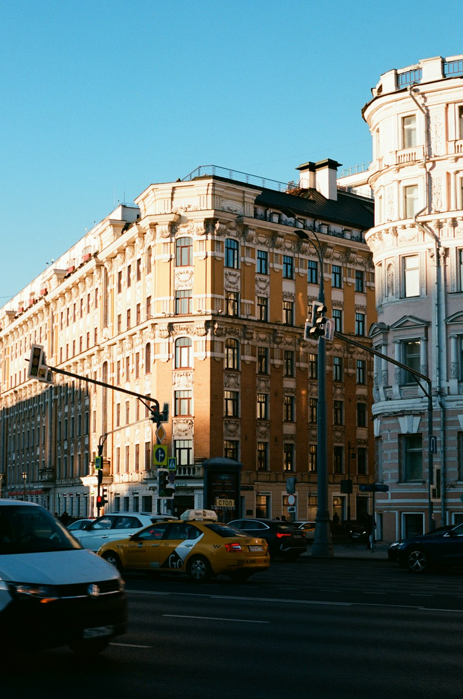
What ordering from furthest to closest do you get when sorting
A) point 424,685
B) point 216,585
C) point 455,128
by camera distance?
point 455,128, point 216,585, point 424,685

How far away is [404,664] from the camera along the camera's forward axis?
32.5 ft

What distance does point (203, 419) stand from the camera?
5972cm

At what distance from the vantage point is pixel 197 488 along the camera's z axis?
58266 millimetres

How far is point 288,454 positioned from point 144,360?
11.3 metres

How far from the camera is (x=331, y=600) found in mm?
16972

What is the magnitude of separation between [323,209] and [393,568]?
145ft

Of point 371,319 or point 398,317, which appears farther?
point 371,319

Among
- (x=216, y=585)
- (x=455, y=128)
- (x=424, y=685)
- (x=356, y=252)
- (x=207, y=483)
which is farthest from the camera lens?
(x=356, y=252)

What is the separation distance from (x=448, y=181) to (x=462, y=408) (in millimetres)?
9935

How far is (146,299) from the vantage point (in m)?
64.4

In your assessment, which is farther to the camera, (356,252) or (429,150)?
(356,252)

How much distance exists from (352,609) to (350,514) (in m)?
52.0

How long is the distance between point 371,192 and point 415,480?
40790 millimetres

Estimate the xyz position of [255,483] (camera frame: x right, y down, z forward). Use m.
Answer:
(1.55, 8.48, 61.68)

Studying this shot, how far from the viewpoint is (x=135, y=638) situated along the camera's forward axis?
11.7 meters

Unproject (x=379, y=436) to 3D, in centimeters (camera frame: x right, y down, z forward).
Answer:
(667, 391, 4372)

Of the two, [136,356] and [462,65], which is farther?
[136,356]

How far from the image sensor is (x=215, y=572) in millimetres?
22156

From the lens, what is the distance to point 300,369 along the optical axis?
2622 inches

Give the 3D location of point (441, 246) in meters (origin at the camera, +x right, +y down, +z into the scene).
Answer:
(9.12, -4.48, 42.17)

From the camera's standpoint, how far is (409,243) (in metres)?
43.1

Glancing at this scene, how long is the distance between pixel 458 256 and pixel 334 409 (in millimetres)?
27466
